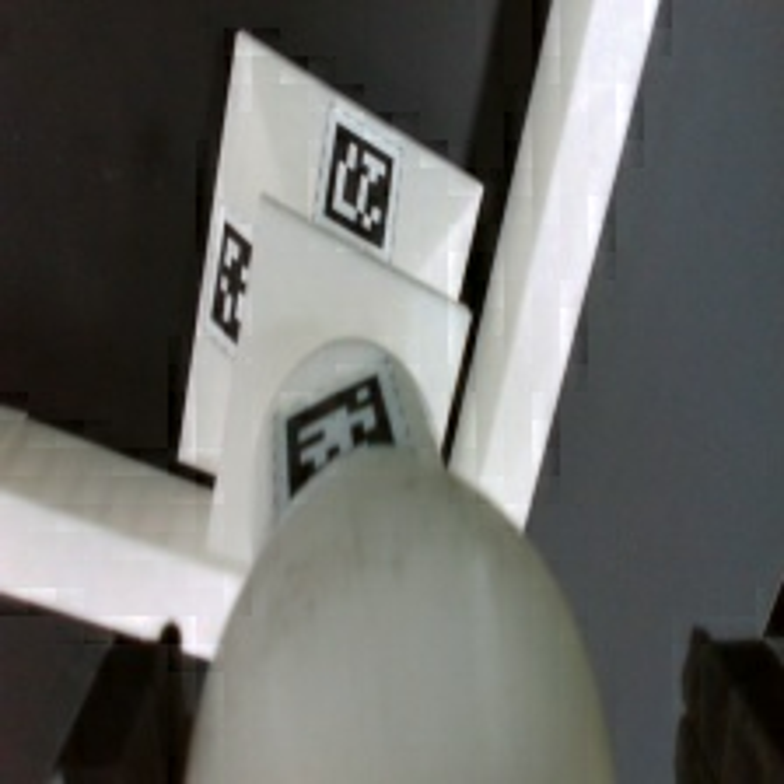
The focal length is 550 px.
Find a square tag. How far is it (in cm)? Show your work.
Position in the image: (362, 169)
Edges: (319, 178), (395, 187)
Size in the image = sqrt((395 - 319)^2 + (187 - 178)^2) = 77 px
Physical size: about 2.5 cm
Depth = focal length * physical size / size in the image = 550 * 2.5 / 77 = 17.9 cm
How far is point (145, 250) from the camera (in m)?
0.19
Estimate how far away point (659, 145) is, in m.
0.21
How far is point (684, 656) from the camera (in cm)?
26.2
